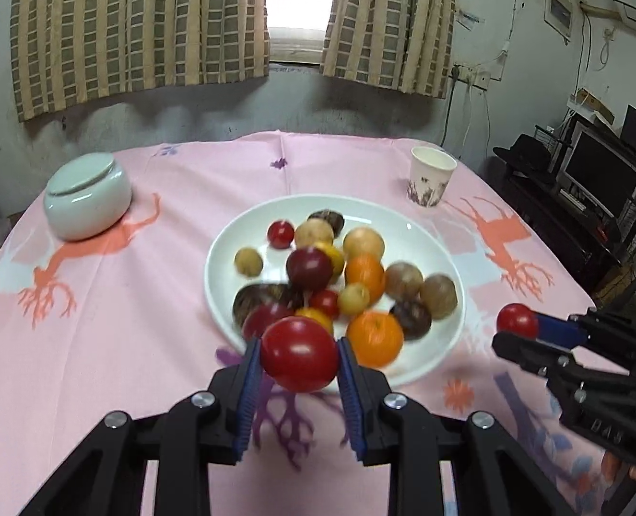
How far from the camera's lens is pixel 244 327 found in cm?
18.2

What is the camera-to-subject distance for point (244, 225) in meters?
0.31

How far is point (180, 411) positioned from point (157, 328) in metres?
0.20

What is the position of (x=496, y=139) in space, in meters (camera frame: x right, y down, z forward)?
(0.854, -0.569, 1.136)

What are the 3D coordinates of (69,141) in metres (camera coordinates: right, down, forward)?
(-0.883, -0.439, 0.719)

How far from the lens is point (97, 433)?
50mm

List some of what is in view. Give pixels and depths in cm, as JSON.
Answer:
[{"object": "red tomato", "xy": [299, 359], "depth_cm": 10.3}, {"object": "paper cup", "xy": [430, 177], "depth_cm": 38.4}, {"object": "white plate", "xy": [441, 258], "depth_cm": 31.1}, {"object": "pale green lidded jar", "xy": [88, 196], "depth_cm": 27.5}]

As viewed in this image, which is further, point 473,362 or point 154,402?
point 473,362

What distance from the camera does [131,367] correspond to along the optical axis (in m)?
0.20

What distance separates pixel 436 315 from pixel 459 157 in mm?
1173

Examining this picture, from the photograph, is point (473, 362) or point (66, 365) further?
point (473, 362)

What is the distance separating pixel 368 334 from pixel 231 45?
83.6 centimetres

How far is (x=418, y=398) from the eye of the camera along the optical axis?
0.704 feet

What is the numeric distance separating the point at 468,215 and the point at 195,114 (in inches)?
34.36

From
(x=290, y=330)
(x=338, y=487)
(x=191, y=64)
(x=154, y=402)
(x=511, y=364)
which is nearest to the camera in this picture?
(x=290, y=330)

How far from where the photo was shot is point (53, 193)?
9.90 inches

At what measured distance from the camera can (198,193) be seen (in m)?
0.38

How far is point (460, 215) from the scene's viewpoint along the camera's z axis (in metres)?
0.43
